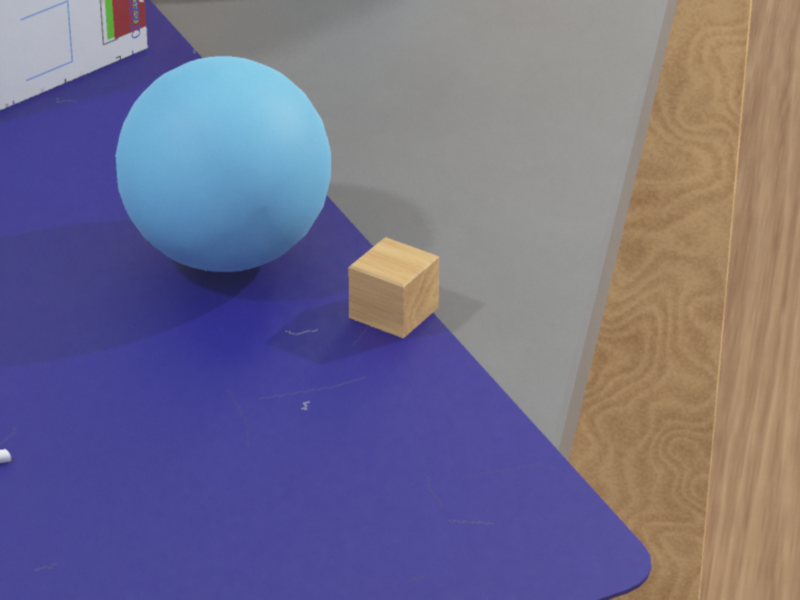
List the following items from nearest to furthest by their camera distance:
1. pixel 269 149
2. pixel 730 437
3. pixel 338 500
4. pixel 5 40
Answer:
1. pixel 338 500
2. pixel 269 149
3. pixel 5 40
4. pixel 730 437

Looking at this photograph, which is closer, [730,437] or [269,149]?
[269,149]

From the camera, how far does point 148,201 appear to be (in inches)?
31.31

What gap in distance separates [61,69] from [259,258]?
6.04 inches

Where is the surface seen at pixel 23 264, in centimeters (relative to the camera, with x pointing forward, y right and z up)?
(83.2, -11.9, 1.1)

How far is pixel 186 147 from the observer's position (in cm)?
78.6

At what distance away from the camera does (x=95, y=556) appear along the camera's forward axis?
714 millimetres

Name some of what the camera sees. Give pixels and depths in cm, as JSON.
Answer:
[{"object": "ball", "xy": [223, 164], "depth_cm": 78.4}]

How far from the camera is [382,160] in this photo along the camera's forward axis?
0.887 metres

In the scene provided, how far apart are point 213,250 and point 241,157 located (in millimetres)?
32

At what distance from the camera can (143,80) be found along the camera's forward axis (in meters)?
0.929

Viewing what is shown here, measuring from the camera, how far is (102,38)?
3.048 feet

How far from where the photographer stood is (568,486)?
0.739 meters

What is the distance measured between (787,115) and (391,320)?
1.543m

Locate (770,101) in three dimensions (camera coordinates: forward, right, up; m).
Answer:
(2.313, 0.325, 0.174)

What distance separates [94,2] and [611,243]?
8.04 inches

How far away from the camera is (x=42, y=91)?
3.018ft

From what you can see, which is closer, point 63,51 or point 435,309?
point 435,309
